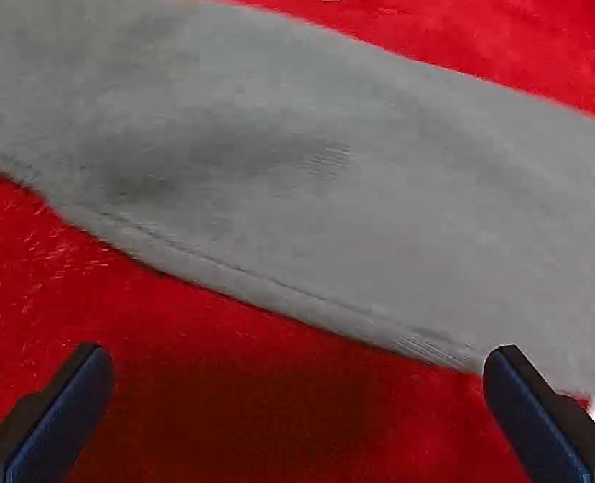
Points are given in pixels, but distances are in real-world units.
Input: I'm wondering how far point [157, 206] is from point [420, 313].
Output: 8cm
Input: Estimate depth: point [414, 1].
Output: 16cm
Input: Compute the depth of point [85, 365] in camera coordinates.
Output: 9cm
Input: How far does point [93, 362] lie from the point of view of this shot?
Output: 9cm
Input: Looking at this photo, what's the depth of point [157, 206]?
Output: 11cm
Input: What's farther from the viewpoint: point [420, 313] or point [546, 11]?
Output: Point [546, 11]
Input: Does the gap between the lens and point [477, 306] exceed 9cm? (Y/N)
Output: Y
